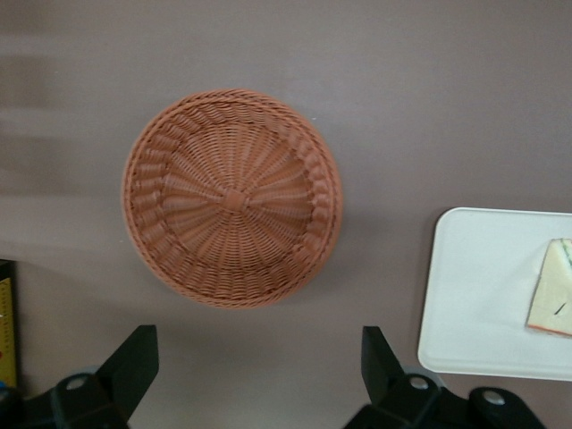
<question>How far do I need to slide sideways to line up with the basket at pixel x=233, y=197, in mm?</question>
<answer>64 millimeters to the left.</answer>
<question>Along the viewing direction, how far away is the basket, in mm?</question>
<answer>496 millimeters.</answer>
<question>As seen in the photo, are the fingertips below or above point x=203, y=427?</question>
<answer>Above.</answer>
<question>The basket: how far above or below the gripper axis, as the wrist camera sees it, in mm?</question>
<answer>28 millimeters up.</answer>
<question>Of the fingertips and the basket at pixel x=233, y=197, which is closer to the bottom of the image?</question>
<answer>The fingertips.</answer>
